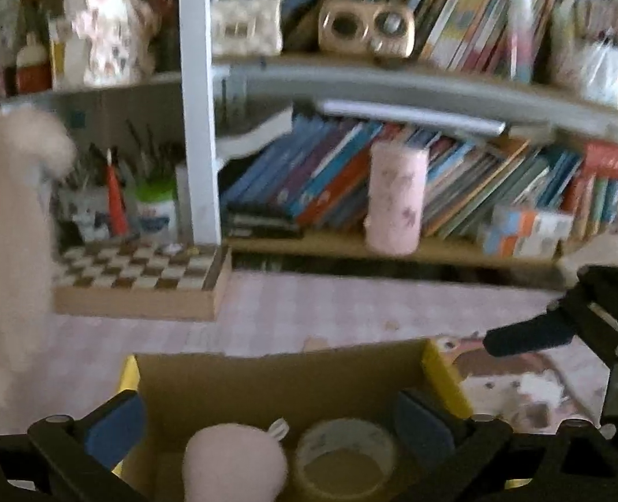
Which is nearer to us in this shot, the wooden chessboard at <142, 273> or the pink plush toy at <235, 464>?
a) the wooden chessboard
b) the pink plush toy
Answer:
b
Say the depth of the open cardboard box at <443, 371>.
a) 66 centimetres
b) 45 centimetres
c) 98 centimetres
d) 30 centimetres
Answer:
d
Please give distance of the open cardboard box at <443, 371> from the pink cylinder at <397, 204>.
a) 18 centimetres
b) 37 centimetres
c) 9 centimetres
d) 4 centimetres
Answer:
b
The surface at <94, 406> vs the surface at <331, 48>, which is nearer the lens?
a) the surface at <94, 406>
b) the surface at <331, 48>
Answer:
a
